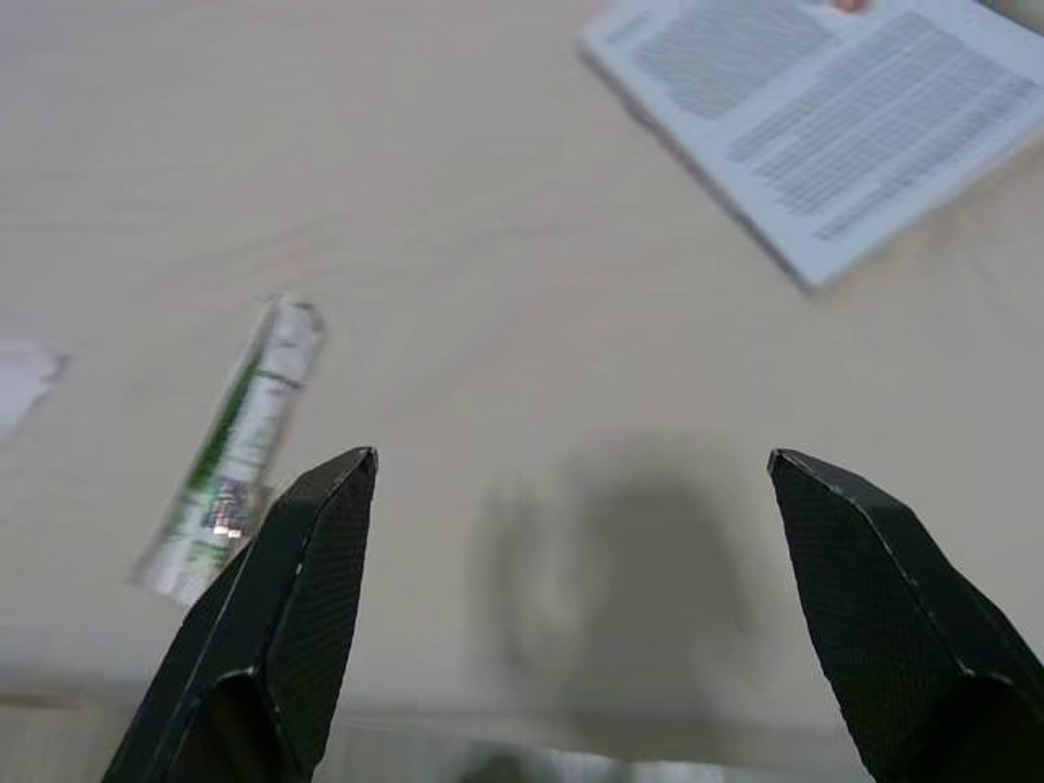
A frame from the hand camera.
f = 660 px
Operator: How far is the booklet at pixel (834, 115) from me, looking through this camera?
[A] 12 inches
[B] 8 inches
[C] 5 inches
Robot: A
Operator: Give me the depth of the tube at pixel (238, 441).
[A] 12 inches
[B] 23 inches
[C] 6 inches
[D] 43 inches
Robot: A
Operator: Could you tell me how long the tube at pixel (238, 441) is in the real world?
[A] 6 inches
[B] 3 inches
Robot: A
